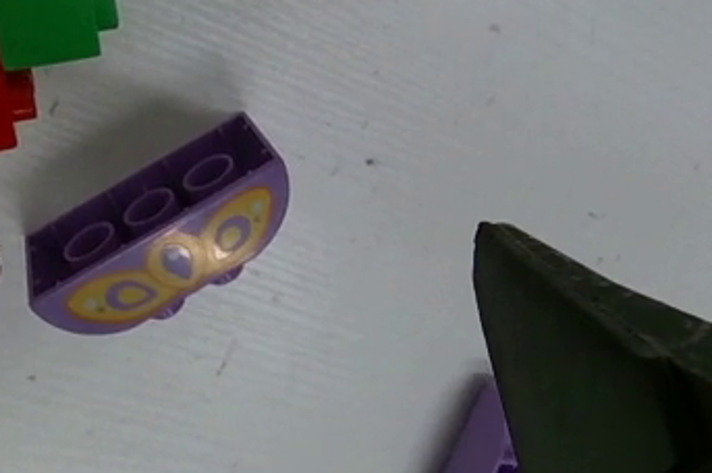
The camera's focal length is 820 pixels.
Tip to tip, the purple lego at (x=119, y=264) measures about 6.2 cm.
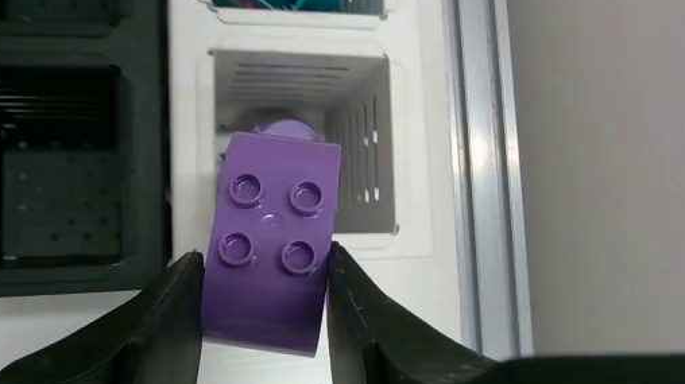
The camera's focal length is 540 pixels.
Tip to tip, the purple brick at (x=264, y=278) measures about 5.6 cm.
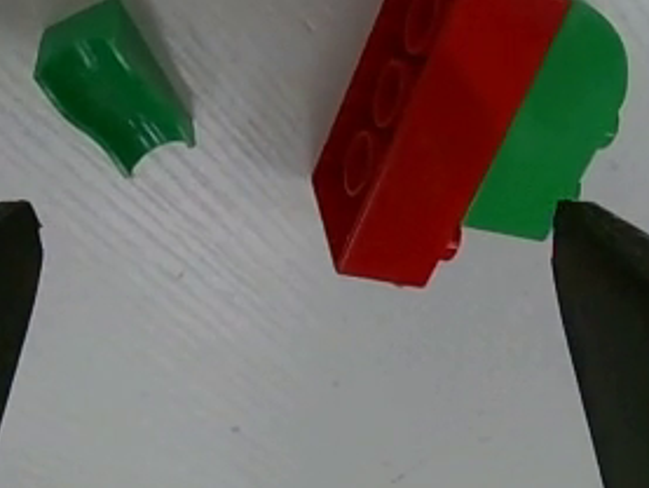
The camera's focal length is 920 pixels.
Tip to tip, the tiny green lego at (x=101, y=78) measures about 2.9 cm.
